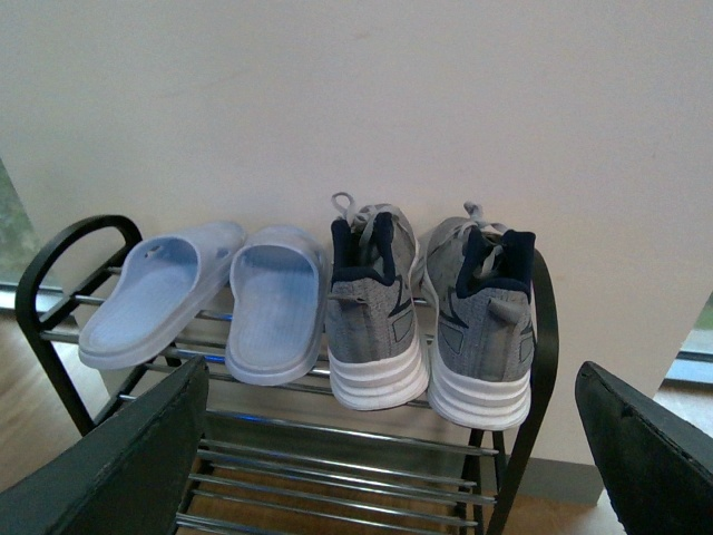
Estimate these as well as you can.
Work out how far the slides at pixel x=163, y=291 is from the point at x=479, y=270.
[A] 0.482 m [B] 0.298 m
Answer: [B] 0.298 m
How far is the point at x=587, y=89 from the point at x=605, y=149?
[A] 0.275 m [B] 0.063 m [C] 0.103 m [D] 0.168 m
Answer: [B] 0.063 m
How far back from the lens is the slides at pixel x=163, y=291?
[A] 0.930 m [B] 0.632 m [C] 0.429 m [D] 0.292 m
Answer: [C] 0.429 m
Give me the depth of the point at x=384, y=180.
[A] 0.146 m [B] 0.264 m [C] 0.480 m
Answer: [C] 0.480 m
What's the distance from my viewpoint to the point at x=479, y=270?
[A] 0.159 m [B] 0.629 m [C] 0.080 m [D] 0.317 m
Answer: [D] 0.317 m
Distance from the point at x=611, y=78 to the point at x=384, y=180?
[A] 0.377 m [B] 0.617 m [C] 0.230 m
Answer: [C] 0.230 m
